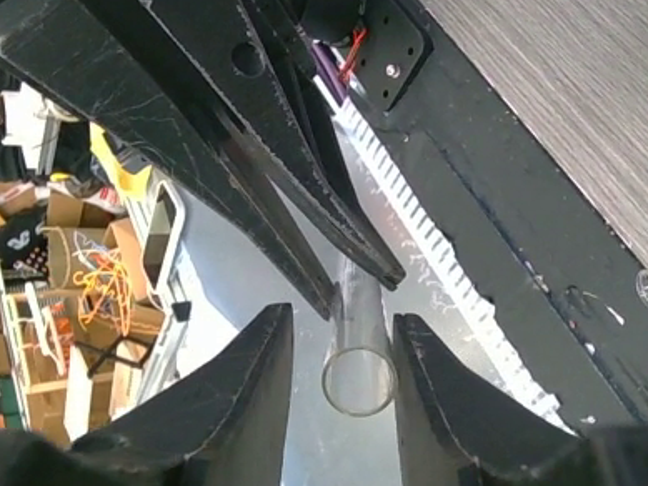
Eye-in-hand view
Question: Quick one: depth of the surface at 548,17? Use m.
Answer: 0.391 metres

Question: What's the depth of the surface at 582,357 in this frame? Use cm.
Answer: 38.5 centimetres

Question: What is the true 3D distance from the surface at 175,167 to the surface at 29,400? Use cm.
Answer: 362.3 centimetres

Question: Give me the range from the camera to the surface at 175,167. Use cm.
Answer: 17.6 centimetres

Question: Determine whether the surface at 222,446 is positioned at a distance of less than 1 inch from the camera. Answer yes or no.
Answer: no

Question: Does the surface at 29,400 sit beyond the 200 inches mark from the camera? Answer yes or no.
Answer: no

